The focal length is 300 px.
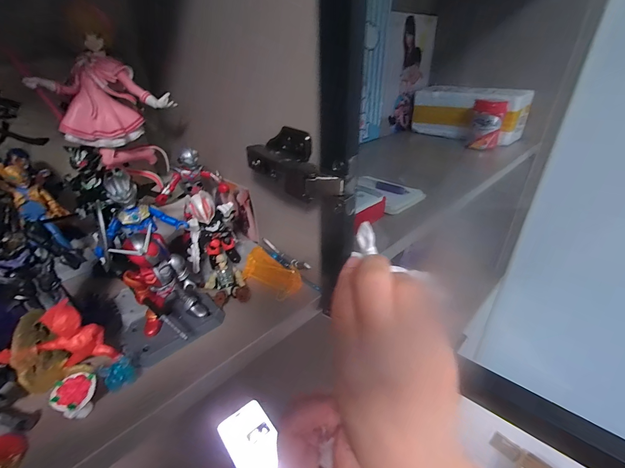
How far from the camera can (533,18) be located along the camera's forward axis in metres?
0.606

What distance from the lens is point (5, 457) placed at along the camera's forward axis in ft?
0.492

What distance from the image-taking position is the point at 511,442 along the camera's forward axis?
3.570 feet

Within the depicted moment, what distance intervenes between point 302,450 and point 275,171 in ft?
0.623

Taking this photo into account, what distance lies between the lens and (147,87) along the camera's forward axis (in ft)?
1.179

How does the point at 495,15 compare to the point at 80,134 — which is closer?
the point at 80,134

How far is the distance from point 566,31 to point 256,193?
2.342 feet

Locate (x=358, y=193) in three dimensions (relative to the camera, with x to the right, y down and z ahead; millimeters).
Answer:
(53, -46, 342)

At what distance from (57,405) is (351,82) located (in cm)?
22.9

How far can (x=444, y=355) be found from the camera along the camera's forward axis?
0.162 meters

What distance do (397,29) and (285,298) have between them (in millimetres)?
639

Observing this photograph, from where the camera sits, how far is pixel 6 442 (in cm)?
15.6

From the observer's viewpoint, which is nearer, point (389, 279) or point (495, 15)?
point (389, 279)

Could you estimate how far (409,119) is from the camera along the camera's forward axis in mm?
777

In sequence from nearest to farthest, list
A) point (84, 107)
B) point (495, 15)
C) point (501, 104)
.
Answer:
point (84, 107) → point (501, 104) → point (495, 15)

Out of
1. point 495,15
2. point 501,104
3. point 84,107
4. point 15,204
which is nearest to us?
point 15,204

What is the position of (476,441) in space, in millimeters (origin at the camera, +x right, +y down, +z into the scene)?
(636, 805, 1157)

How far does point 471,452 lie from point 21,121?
61.35 inches

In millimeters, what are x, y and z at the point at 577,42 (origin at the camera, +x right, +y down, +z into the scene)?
(512, -370, 576)

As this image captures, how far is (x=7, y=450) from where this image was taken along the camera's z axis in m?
0.153

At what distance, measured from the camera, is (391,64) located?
0.646 meters

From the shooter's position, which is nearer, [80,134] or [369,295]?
[369,295]

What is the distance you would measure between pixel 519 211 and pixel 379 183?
520 millimetres
